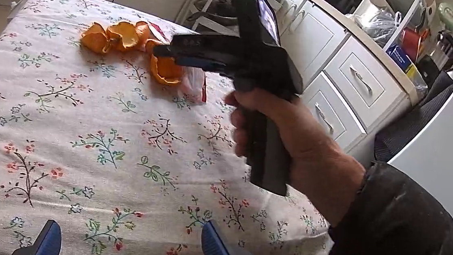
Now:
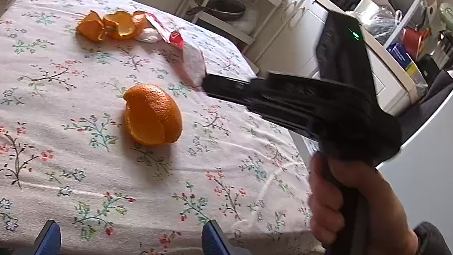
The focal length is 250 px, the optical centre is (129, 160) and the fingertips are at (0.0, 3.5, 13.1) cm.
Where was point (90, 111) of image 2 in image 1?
[97, 127]
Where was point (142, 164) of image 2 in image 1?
[149, 179]
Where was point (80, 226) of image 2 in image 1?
[91, 242]
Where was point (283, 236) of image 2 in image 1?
[285, 244]
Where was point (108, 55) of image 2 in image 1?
[113, 68]
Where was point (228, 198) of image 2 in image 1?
[232, 210]
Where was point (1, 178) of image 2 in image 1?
[13, 197]
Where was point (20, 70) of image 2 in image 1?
[26, 86]
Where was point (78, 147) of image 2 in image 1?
[87, 164]
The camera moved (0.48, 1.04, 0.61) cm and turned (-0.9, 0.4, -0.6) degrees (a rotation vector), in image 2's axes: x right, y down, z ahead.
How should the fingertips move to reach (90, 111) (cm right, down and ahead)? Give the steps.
In image 1: (97, 127)
Lens distortion: small
Corrected for the turn = (97, 127) rotated by (0.9, -0.4, 0.6) degrees = (96, 123)
Shift in y = 123 - 111 = 12 px
Pixels from centre = 123 - 160 = -37 px
Depth = (focal length · move down - pixels from centre · move ahead) / shift = (250 · 1.04 - (-37) · 0.61) / 12 = (260 - (-22.57)) / 12 = 282.57 / 12 = 23.5 cm
Right of the camera = (x - centre x) · depth / focal length = (90 - 129) · 23.5 / 250 = -3.7 cm
Down from the camera = (y - centre y) · depth / focal length = (111 - 160) · 23.5 / 250 = -4.6 cm
From the fingertips = (right, down, depth) - fingertips = (-3.7, -4.6, 23.5) - (0.0, 3.5, 13.1) = (-3.7, -8.1, 10.4) cm
Between the fingers? no
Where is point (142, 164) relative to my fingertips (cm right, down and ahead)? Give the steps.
In image 1: (149, 179)
Lens distortion: small
Corrected for the turn = (149, 179) rotated by (0.9, -0.4, 0.6) degrees = (147, 175)
Shift in y = 175 - 164 = 11 px
Pixels from centre = 175 - 160 = 15 px
Depth = (focal length · move down - pixels from centre · move ahead) / shift = (250 · 1.04 - 15 · 0.61) / 11 = (260 - 9.15) / 11 = 250.85 / 11 = 22.8 cm
Right of the camera = (x - centre x) · depth / focal length = (142 - 129) · 22.8 / 250 = 1.2 cm
Down from the camera = (y - centre y) · depth / focal length = (164 - 160) · 22.8 / 250 = 0.4 cm
From the fingertips = (right, down, depth) - fingertips = (1.2, 0.4, 22.8) - (0.0, 3.5, 13.1) = (1.2, -3.1, 9.7) cm
Between the fingers? no
